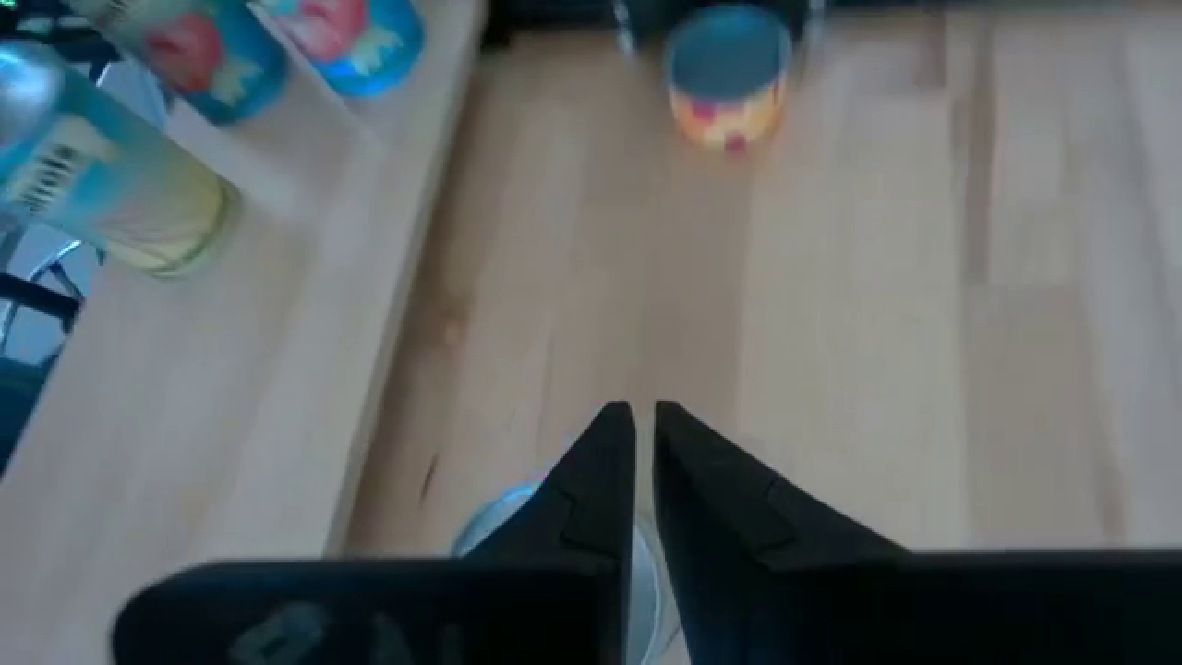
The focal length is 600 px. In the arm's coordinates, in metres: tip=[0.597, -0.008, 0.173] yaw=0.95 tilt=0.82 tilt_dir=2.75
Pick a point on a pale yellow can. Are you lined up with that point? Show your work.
Pale yellow can: at (111, 176)
Going straight down, the gripper lands at: (707, 531)
Error right in the picture ~ -0.245 m
Error up in the picture ~ 0.143 m
Picture right, in the arm's axes = (cos(yaw), sin(yaw)) = (cos(0.95), sin(0.95)) = (0.582, 0.813)
Picture up, in the arm's axes = (-sin(yaw), cos(yaw)) = (-0.813, 0.582)
Move = error right * picture right + error up * picture up = -0.245 * (0.582, 0.813) + 0.143 * (-0.813, 0.582) = (-0.259, -0.116) m
New position = tip + move = (0.597, -0.008) + (-0.259, -0.116) = (0.338, -0.124) m
Distance to move = sqrt((-0.259)**2 + (-0.116)**2) = 0.284 m
Lined up (within 0.02 m)? 0.284 >= 0.02, so no
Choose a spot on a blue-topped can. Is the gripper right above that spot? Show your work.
Blue-topped can: at (728, 72)
Going straight down, the gripper lands at: (707, 531)
Error right in the picture ~ 0.030 m
Error up in the picture ~ 0.222 m
Picture right, in the arm's axes = (cos(yaw), sin(yaw)) = (cos(0.95), sin(0.95)) = (0.582, 0.813)
Picture up, in the arm's axes = (-sin(yaw), cos(yaw)) = (-0.813, 0.582)
Move = error right * picture right + error up * picture up = 0.030 * (0.582, 0.813) + 0.222 * (-0.813, 0.582) = (-0.163, 0.154) m
New position = tip + move = (0.597, -0.008) + (-0.163, 0.154) = (0.434, 0.146) m
Distance to move = sqrt((-0.163)**2 + 0.154**2) = 0.224 m
Lined up (within 0.02 m)? 0.224 >= 0.02, so no
